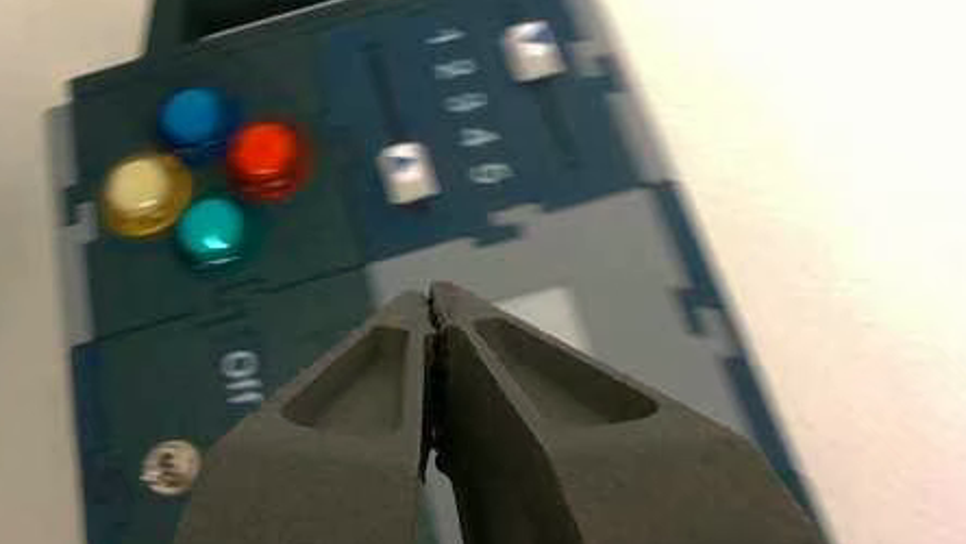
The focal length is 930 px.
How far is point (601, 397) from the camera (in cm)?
9.4
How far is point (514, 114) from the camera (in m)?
0.333
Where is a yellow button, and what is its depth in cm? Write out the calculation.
Location: (149, 179)
Opposite edges: (103, 195), (190, 195)
Span in pixels = 190 - 103 = 87 px
Physical span ≈ 3.1 cm
Depth = focal length * physical span / span in pixels = 930 * 3.1 / 87 = 33.1 cm
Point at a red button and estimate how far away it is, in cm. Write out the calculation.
Location: (264, 146)
Opposite edges: (227, 161), (307, 161)
Span in pixels = 307 - 227 = 80 px
Physical span ≈ 2.9 cm
Depth = focal length * physical span / span in pixels = 930 * 2.9 / 80 = 33.7 cm
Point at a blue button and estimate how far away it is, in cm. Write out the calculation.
Location: (201, 112)
Opposite edges: (168, 96), (223, 143)
Span in pixels = sqrt((223 - 168)^2 + (143 - 96)^2) = 72 px
Physical span ≈ 2.8 cm
Depth = focal length * physical span / span in pixels = 930 * 2.8 / 72 = 36.2 cm
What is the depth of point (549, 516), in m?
0.079
